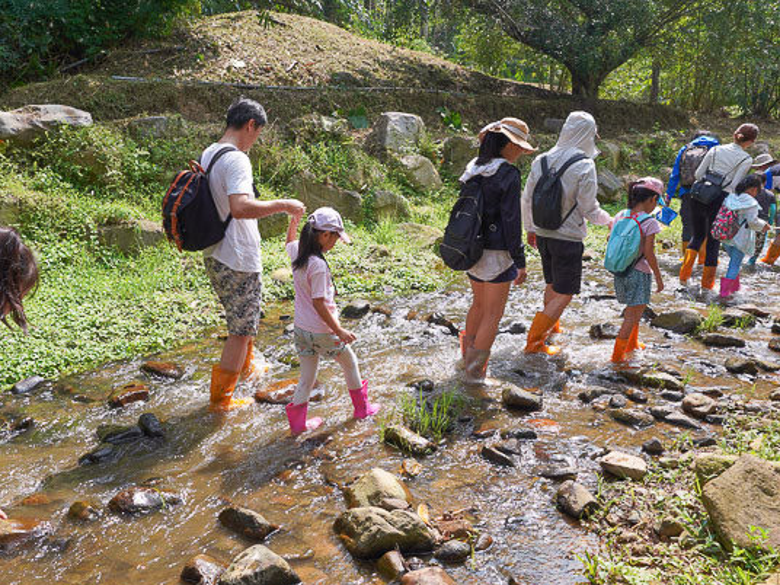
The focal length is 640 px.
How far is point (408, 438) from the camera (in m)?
4.461
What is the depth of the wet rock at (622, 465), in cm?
403.5
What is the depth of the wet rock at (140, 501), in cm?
381.8
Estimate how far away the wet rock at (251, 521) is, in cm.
360.4
